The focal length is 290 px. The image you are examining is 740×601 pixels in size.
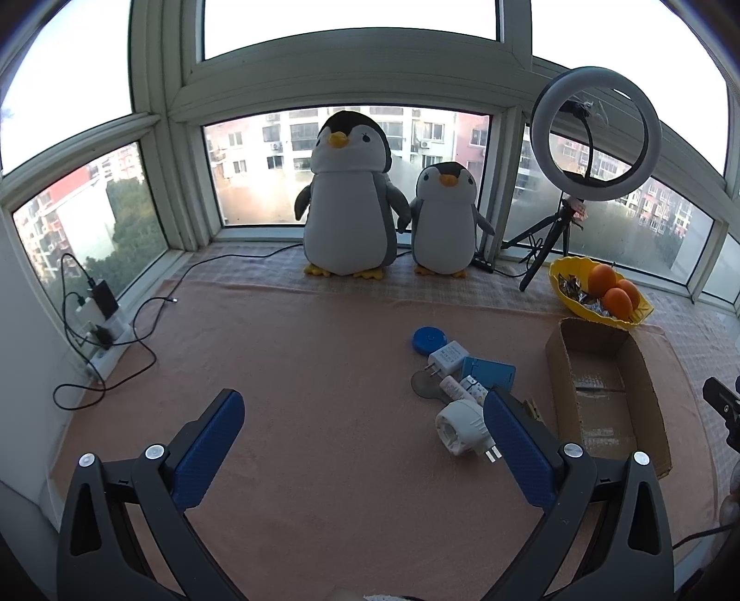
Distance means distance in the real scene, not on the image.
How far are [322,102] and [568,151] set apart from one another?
510 mm

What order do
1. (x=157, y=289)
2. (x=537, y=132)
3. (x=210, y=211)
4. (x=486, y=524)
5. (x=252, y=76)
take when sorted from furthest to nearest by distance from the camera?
(x=210, y=211) > (x=157, y=289) > (x=252, y=76) > (x=537, y=132) > (x=486, y=524)

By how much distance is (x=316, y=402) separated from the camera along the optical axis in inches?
13.26

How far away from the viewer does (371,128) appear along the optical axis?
40.9 centimetres

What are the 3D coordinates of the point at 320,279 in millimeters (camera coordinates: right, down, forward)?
(-83, -52, 530)

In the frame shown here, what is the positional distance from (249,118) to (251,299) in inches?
15.74

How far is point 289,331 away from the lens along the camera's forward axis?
42.8 cm

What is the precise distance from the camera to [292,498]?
246mm

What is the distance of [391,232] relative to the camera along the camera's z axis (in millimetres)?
506

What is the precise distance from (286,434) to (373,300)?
0.264 meters

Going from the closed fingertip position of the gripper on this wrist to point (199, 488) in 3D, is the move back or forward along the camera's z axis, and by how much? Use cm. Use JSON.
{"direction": "back", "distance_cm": 6.7}

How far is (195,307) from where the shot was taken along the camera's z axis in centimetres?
47.3

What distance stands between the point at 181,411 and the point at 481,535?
0.399 meters

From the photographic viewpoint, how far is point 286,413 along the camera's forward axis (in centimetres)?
32.4

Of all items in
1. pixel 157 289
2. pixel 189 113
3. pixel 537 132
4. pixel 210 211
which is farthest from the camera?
pixel 210 211

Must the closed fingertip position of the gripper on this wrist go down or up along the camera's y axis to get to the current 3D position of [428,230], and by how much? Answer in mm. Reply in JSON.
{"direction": "up", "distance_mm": 171}

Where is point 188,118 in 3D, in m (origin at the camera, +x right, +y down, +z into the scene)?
(-0.382, -0.410, 0.427)

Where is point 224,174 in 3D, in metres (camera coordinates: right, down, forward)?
(-0.343, -0.327, 0.581)

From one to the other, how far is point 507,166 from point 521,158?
71 millimetres

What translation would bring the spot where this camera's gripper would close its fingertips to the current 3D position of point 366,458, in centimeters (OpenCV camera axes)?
(0.2, 13.1, 15.3)

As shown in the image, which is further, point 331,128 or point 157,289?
point 157,289

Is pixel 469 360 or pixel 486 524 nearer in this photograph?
pixel 486 524

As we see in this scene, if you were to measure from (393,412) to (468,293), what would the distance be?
0.904 ft

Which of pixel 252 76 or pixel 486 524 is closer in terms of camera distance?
pixel 486 524

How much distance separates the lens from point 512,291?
49.9 cm

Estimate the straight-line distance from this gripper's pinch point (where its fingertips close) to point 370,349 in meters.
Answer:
0.272

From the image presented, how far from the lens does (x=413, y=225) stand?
20.13 inches
